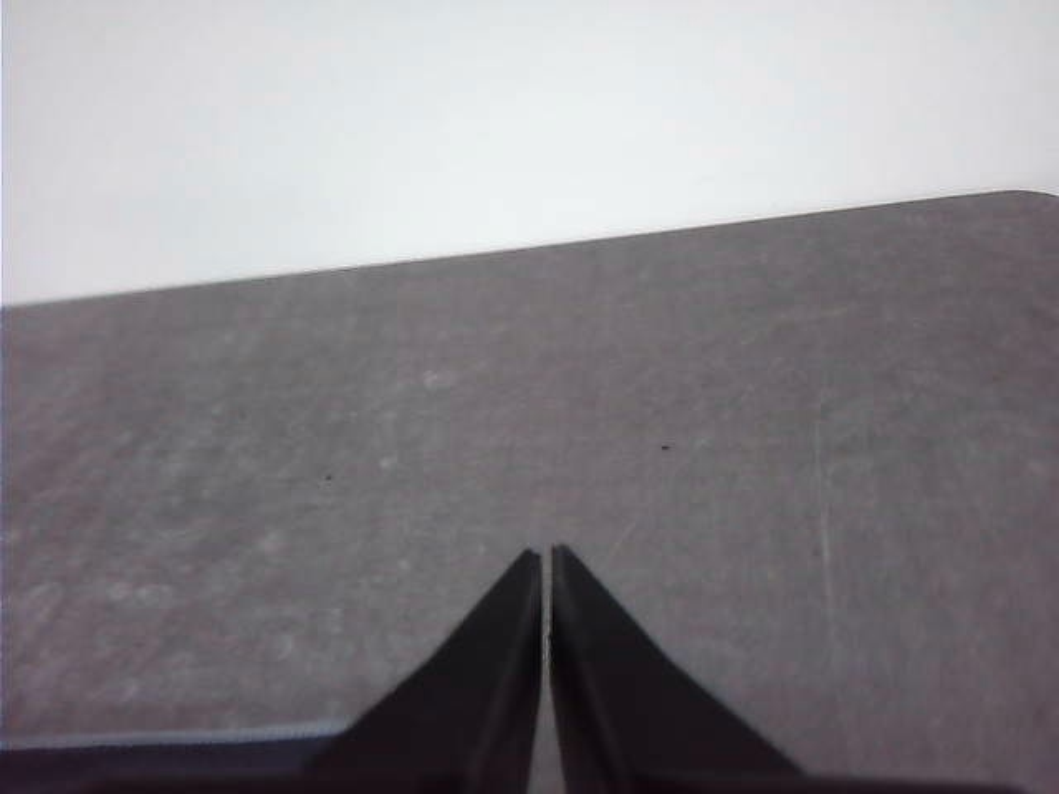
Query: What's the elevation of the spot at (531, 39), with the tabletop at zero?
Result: 7.0 in
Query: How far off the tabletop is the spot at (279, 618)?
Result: 0.0 in
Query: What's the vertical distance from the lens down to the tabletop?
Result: 13.4 in
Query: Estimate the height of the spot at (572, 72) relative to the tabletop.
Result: 5.8 in
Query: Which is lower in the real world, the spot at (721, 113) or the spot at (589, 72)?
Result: the spot at (721, 113)
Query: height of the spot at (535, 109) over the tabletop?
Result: 4.8 in
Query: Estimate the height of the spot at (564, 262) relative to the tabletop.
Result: 0.0 in
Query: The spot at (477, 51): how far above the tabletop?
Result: 6.8 in
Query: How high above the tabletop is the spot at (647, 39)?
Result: 6.5 in
